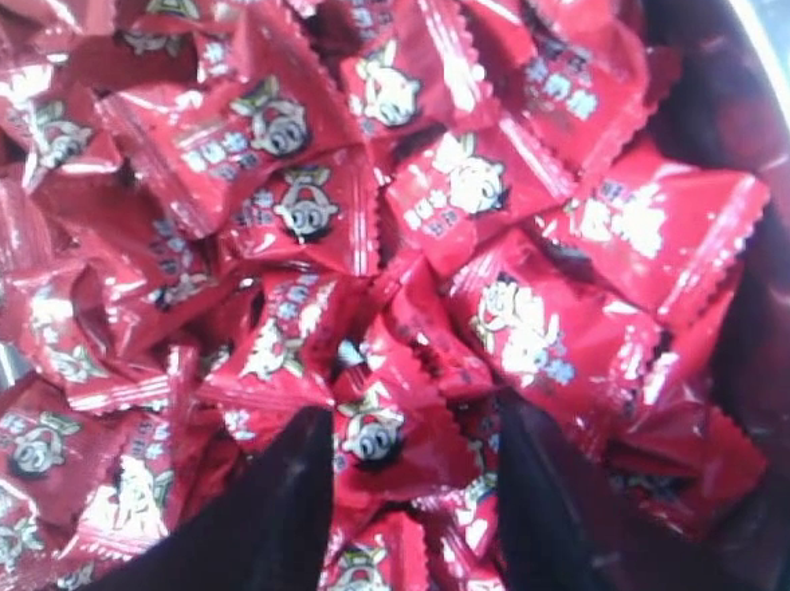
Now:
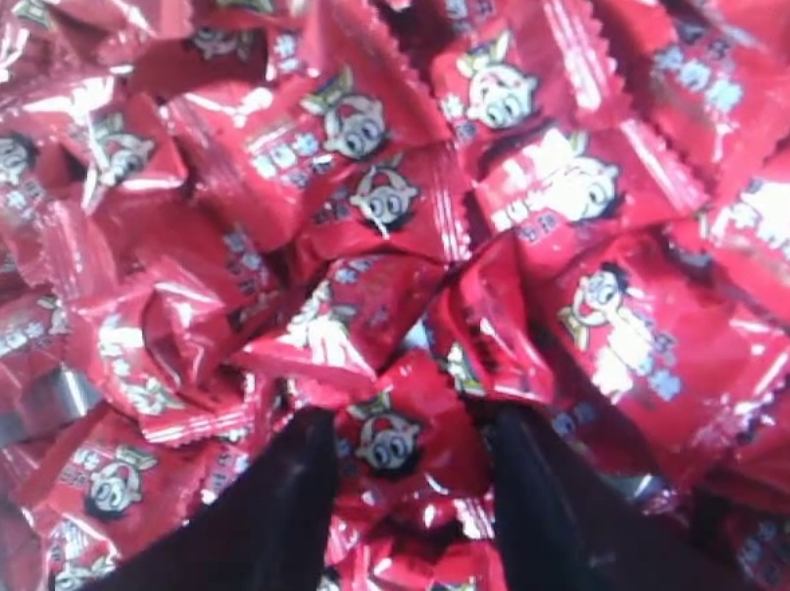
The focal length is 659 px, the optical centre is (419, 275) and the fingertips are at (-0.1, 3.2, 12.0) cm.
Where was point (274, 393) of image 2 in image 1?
[195, 366]
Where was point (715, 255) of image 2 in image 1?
[582, 248]
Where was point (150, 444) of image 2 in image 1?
[75, 411]
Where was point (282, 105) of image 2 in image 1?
[212, 106]
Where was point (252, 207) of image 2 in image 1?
[182, 197]
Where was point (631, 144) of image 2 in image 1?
[512, 143]
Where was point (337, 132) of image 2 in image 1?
[263, 132]
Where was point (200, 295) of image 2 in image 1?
[127, 271]
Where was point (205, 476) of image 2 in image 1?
[125, 443]
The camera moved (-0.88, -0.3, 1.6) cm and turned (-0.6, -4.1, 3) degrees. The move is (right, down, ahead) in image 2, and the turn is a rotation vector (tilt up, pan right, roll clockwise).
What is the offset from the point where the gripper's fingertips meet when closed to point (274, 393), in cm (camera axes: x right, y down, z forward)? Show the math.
In image 1: (195, 366)
Lens distortion: small
Without the rotation = (195, 366) rotated by (0.6, 4.1, -3) degrees = (251, 367)
Parallax in y = 367 - 393 = -26 px
Pixels from centre = 367 - 275 = 92 px
Depth = (focal length * move down - pixels from centre * move ahead) / parallax = (659 * (-0.3) - 92 * 1.6) / (-26) = (-197.7 - 147.2) / (-26) = -344.9 / (-26) = 13.3 cm
Right of the camera = (x - centre x) * depth / focal length = (274 - 419) * 13.3 / 659 = -2.9 cm
Down from the camera = (y - centre y) * depth / focal length = (393 - 275) * 13.3 / 659 = 2.4 cm
From the fingertips = (right, down, depth) - fingertips = (-2.9, 2.4, 13.3) - (-0.1, 3.2, 12.0) = (-2.8, -0.8, 1.3) cm
If I closed now, would that point be between the fingertips? no
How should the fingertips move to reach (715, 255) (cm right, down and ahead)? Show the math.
In image 1: (582, 248)
Lens distortion: small
Without the rotation = (582, 248) rotated by (0.6, 4.1, -3) degrees = (631, 231)
Parallax in x = 631 - 715 = -84 px
Pixels from centre = 631 - 419 = 212 px
Depth = (focal length * move right - pixels from centre * move ahead) / parallax = (659 * (-0.88) - 212 * 1.6) / (-84) = (-579.92 - 339.2) / (-84) = -919.12 / (-84) = 10.9 cm
Right of the camera = (x - centre x) * depth / focal length = (715 - 419) * 10.9 / 659 = 4.9 cm
Down from the camera = (y - centre y) * depth / focal length = (255 - 275) * 10.9 / 659 = -0.3 cm
From the fingertips = (right, down, depth) - fingertips = (4.9, -0.3, 10.9) - (-0.1, 3.2, 12.0) = (5.0, -3.5, -1.1) cm
If I closed now, would that point be between the fingertips? no
